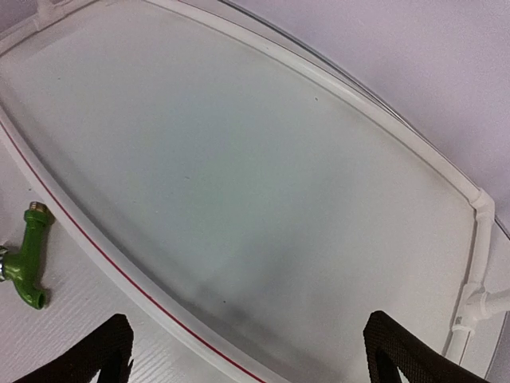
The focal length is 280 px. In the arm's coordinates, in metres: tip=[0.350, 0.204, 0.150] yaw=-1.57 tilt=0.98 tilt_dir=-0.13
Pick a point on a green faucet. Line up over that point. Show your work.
Green faucet: pixel (18, 267)
Going straight down, the gripper lands at: (220, 330)
Gap right in the image ≈ -0.205 m
Gap up in the image ≈ 0.032 m
Image right, in the arm's axes = (cos(yaw), sin(yaw)) = (cos(-1.57), sin(-1.57)) = (0.001, -1.000)
Image up, in the arm's axes = (-sin(yaw), cos(yaw)) = (1.000, 0.001)
Move = gap right × image right + gap up × image up = -0.205 × (0.001, -1.000) + 0.032 × (1.000, 0.001) = (0.032, 0.205) m
Goal = tip + move = (0.350, 0.204) + (0.032, 0.205) = (0.382, 0.409) m
Distance to move = √(0.032² + 0.205²) = 0.207 m
Lined up already (within 0.02 m)? 0.207 ≥ 0.02, so no
